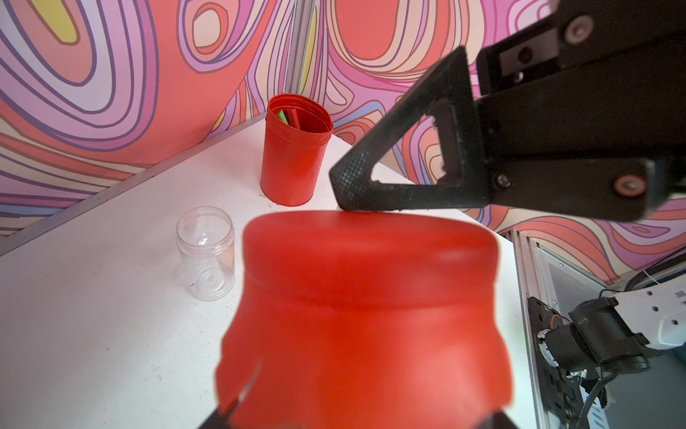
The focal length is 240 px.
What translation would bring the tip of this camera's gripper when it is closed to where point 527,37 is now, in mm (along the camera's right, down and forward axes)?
(75, -117, 3)

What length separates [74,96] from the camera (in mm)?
302

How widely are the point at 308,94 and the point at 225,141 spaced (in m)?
0.309

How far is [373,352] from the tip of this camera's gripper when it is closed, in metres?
0.046

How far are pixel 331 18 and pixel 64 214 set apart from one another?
620 mm

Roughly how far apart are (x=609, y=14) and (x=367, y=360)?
115mm

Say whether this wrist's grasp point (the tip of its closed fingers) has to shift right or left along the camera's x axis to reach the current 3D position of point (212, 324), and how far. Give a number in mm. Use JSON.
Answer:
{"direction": "left", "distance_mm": 164}

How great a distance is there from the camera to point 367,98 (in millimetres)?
645

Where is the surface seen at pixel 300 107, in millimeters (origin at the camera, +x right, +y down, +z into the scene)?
(-78, -172, 430)

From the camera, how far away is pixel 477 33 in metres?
0.482

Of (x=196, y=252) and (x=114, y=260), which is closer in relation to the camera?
(x=196, y=252)

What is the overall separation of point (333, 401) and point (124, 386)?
1.008ft

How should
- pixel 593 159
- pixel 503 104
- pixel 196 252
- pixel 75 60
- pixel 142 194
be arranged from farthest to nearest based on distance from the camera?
pixel 142 194 → pixel 75 60 → pixel 196 252 → pixel 503 104 → pixel 593 159

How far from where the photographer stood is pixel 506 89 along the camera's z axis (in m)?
0.110

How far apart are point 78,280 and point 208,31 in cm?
39.9

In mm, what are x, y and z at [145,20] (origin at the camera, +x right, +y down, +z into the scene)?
(-275, -246, 332)

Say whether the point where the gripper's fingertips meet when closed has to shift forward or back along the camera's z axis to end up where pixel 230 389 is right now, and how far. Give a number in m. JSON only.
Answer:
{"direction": "back", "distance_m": 0.039}

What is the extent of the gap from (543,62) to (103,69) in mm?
468

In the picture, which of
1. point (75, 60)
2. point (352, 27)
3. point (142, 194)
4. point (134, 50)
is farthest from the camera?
point (352, 27)

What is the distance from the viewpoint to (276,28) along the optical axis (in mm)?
555

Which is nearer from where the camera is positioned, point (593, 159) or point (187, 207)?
point (593, 159)

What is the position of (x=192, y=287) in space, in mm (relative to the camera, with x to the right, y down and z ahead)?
(-190, 90, 301)

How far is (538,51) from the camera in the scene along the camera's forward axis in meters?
0.096

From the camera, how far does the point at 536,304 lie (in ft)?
1.635

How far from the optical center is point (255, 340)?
0.198ft

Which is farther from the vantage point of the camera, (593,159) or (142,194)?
(142,194)

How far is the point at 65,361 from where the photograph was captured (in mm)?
240
